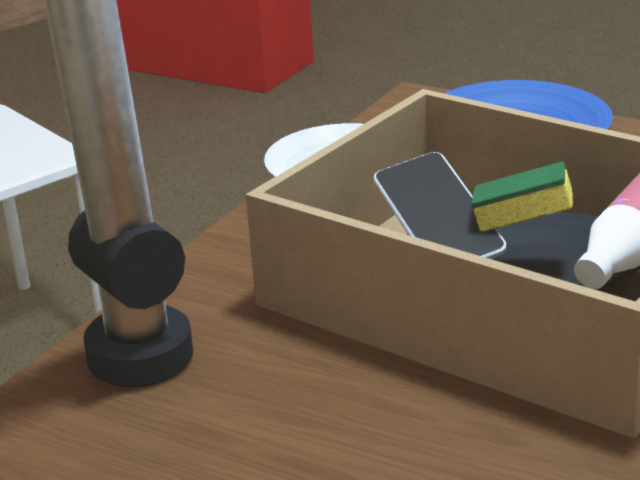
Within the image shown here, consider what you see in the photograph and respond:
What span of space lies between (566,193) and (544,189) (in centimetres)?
2.0

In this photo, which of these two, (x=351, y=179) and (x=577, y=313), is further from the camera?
(x=351, y=179)

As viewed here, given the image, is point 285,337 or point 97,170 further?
point 285,337

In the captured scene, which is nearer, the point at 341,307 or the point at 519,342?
the point at 519,342

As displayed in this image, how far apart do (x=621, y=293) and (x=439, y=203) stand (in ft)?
0.642

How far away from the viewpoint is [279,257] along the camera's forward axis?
1.277 meters

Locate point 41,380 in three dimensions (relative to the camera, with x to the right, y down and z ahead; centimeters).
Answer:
(-25.2, 12.7, 122.9)

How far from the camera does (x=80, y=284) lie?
10.534ft

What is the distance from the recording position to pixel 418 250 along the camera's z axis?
1.165m

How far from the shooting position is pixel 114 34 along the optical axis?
108.3 centimetres

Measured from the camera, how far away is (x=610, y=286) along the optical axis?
1313mm

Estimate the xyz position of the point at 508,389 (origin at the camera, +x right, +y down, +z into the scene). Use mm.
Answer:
(162, 128, 1167)

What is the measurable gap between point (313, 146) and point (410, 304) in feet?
1.528

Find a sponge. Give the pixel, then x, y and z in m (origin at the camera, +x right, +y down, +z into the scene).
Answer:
(522,197), at (0.184, -0.039, 1.234)

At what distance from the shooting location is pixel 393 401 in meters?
1.169

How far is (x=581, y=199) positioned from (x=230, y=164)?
2.430m

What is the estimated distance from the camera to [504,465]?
3.552ft

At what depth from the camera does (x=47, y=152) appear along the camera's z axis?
276.1 cm
